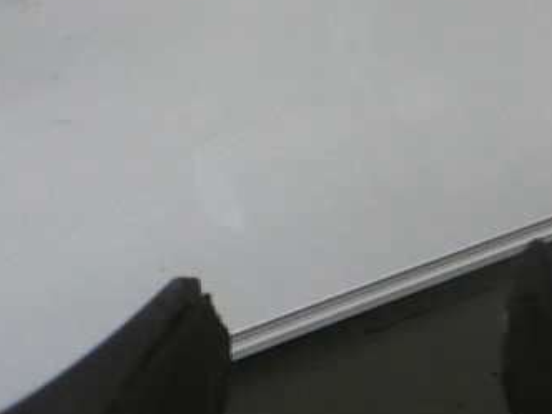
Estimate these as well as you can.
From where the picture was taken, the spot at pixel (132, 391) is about 8.3 cm away.
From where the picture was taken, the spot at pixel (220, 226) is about 42.8 cm away.
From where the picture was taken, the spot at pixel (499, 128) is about 44.2 cm away.
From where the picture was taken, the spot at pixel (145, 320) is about 10.0 cm away.
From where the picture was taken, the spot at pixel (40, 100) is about 37.2 cm away.
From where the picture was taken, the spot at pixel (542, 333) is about 9.6 cm away.
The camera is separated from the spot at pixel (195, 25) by 37.0 cm.
